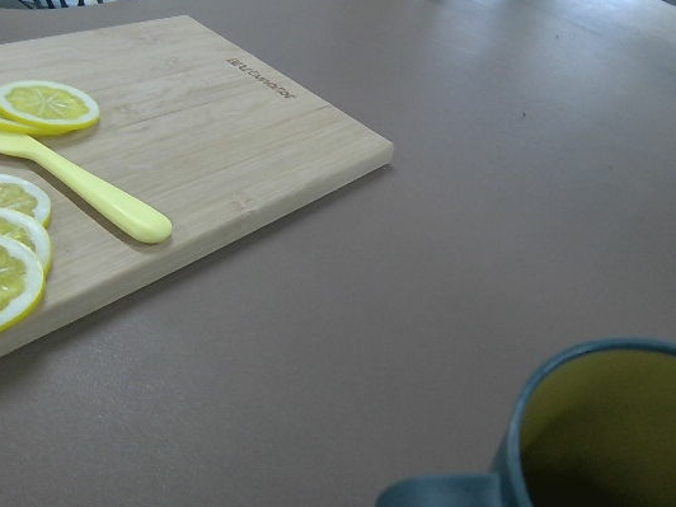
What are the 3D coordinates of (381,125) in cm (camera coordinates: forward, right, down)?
(48.7, 3.6, -10.6)

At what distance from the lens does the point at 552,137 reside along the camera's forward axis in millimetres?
542

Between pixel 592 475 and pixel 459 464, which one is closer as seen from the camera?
pixel 592 475

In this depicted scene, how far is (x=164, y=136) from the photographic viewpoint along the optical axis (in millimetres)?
374

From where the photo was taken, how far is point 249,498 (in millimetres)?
230

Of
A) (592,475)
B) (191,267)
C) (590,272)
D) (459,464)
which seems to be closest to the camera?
(592,475)

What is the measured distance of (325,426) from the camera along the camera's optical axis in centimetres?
26.2

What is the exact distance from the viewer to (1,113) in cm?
33.6

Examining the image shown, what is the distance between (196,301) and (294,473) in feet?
0.33

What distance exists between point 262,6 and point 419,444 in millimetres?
511

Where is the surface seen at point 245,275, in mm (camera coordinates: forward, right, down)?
(321, -50, 12)

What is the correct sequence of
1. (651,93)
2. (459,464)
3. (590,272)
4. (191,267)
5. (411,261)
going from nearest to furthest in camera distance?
(459,464)
(191,267)
(411,261)
(590,272)
(651,93)

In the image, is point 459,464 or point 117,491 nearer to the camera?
point 117,491

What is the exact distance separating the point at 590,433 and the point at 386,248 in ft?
0.64

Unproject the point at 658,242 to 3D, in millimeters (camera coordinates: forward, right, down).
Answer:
(445, 243, -9)

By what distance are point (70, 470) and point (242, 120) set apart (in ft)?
0.84

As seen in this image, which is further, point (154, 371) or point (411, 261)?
point (411, 261)

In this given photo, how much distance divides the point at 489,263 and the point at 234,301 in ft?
0.56

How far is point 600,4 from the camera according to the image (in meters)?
0.98

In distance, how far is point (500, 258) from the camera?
1.262 feet

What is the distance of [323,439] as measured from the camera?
257 mm

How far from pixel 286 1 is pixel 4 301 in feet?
1.67

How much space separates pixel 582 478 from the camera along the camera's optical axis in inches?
7.83
